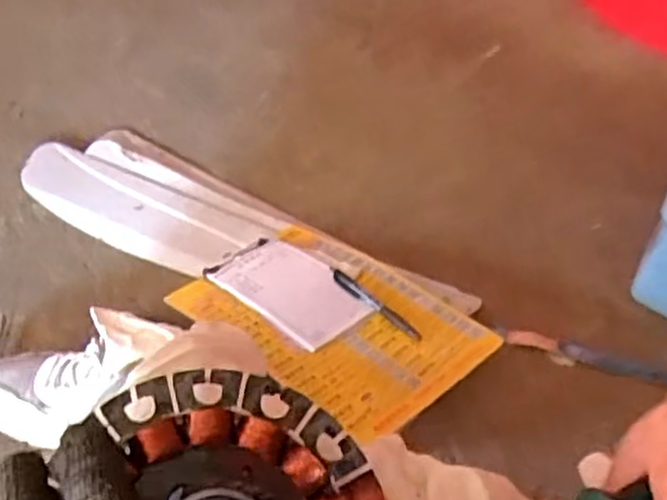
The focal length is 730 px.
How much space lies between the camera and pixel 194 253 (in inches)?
36.85

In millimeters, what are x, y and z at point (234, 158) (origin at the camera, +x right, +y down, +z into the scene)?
(-150, -138, 1091)

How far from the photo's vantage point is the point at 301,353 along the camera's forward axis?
74.2 centimetres

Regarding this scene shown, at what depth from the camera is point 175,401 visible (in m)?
0.29

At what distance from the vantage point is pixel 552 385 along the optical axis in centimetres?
88.4

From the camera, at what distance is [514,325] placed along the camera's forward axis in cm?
95.2

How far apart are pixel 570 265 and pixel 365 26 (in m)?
0.63

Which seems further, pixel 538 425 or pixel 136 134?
pixel 136 134

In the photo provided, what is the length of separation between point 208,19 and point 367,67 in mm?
314

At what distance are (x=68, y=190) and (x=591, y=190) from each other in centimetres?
76.7

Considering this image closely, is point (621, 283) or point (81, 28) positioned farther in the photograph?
point (81, 28)

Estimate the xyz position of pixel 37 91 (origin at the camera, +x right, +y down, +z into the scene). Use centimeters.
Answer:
(-45.7, -24.5, 108.5)

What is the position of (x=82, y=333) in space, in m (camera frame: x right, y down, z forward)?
(-0.289, 0.096, 0.814)

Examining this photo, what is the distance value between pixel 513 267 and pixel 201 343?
70.3cm

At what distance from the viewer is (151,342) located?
40.2 centimetres

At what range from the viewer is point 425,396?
0.70 m

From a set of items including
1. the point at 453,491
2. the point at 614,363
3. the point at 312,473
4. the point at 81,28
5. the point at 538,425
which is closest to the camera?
the point at 312,473

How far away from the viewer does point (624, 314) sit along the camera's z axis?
1.02 m

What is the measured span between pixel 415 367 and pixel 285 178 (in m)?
0.40

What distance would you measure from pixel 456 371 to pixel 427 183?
15.26 inches

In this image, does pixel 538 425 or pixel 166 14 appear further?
pixel 166 14

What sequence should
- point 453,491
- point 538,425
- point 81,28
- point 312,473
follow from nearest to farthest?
point 312,473 < point 453,491 < point 538,425 < point 81,28

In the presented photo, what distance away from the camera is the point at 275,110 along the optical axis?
1.19 metres
